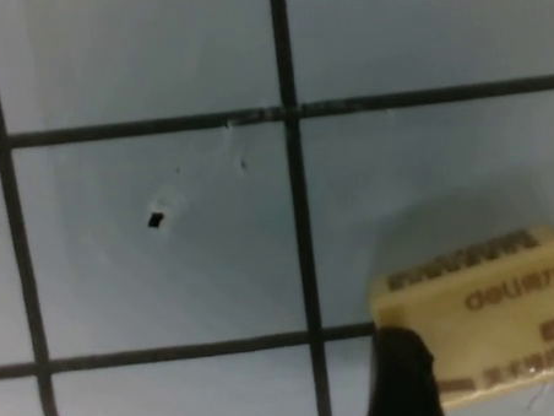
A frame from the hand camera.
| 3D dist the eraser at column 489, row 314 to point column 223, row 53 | 6.0 centimetres |
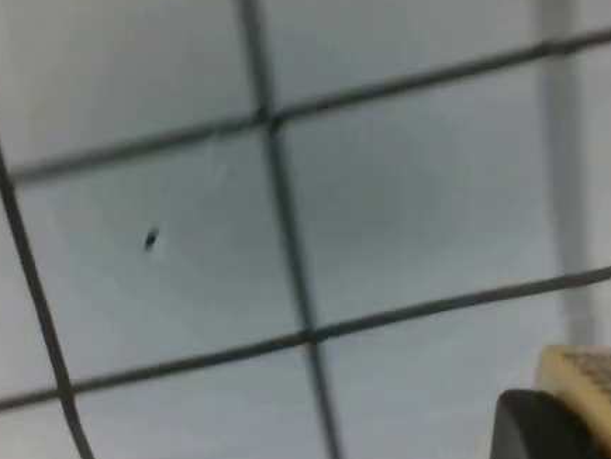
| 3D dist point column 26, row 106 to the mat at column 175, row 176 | 3.1 centimetres |
